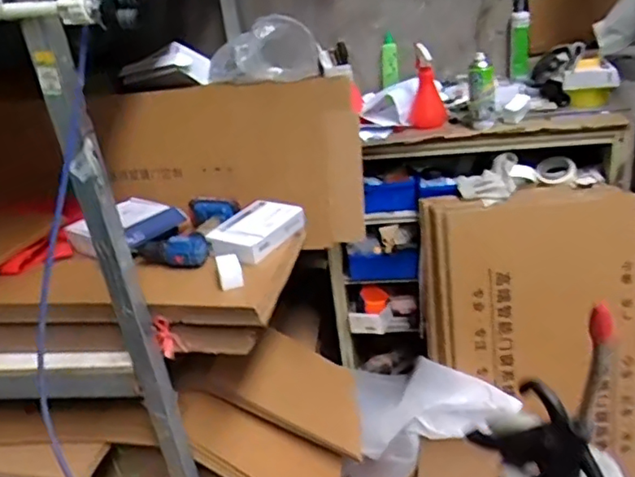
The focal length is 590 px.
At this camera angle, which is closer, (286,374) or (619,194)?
(619,194)

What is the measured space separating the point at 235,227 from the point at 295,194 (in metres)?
0.213

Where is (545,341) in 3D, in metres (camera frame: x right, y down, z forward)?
(0.584, 0.263, 1.489)

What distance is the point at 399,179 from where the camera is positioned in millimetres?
1673

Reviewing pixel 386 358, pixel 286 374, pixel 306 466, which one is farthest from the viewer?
pixel 386 358

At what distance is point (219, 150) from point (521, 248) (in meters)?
0.803

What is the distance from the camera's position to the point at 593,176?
59.75 inches

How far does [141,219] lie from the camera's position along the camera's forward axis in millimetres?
1378

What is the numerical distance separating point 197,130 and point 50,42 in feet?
1.980

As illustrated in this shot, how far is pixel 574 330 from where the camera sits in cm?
147.8

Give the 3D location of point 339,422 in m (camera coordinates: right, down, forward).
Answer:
(0.059, 0.493, 1.581)

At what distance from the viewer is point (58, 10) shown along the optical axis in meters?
0.817

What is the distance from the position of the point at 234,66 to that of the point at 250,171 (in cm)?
28.8

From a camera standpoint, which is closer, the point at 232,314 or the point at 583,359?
the point at 232,314

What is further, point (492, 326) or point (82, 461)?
point (492, 326)

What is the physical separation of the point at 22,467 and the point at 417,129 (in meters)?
1.236

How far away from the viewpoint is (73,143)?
92.4 centimetres

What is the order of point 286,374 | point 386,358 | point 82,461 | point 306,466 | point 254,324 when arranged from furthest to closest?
point 386,358
point 286,374
point 306,466
point 82,461
point 254,324

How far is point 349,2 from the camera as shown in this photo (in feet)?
5.743

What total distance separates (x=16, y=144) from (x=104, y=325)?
3.085 feet

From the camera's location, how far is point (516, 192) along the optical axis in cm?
152.6

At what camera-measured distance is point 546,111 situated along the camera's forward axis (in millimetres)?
1497

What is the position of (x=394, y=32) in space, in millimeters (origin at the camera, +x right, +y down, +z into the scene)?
(233, -618, 1772)
